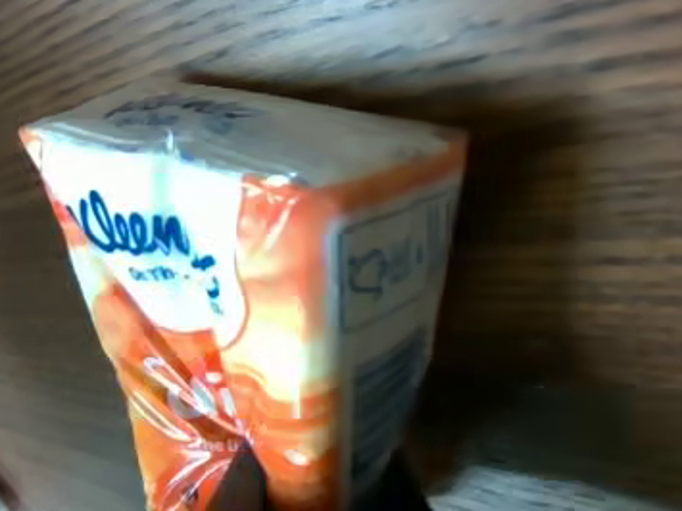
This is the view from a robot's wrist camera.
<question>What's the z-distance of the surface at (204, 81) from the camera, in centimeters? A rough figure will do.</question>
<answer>approximately 9 centimeters</answer>
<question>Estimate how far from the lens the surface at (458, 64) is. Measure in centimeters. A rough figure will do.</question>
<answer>approximately 7 centimeters</answer>
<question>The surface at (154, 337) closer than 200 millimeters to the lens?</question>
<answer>yep</answer>
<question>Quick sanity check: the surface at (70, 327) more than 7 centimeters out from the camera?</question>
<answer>yep</answer>
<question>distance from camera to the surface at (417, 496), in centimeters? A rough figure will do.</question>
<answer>approximately 7 centimeters</answer>
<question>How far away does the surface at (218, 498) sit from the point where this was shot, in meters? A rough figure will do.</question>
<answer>approximately 0.07 meters</answer>
